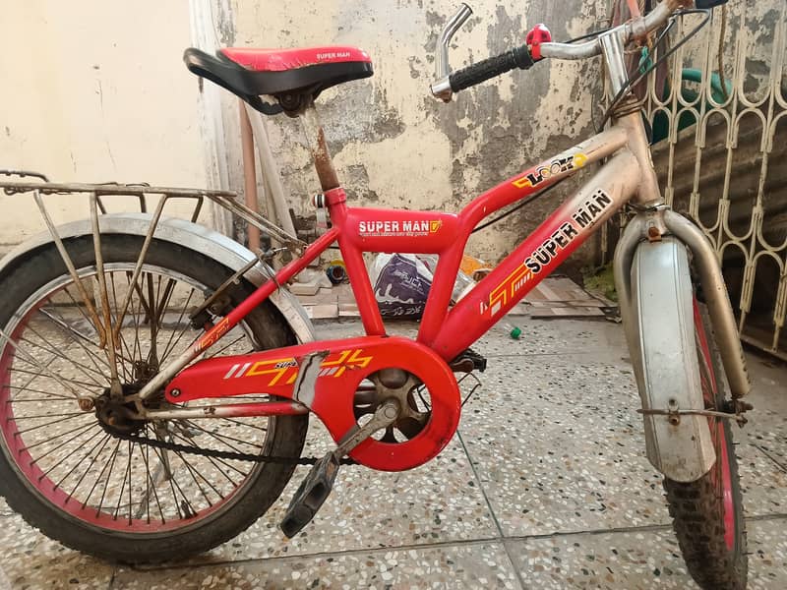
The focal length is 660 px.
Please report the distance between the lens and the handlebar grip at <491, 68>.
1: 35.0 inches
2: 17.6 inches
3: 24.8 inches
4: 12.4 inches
1

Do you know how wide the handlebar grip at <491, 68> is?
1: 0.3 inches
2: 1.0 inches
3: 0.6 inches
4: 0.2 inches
2

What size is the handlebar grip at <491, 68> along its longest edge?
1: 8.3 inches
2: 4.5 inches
2

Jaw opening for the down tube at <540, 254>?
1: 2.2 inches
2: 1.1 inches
1

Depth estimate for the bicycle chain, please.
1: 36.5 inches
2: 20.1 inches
1

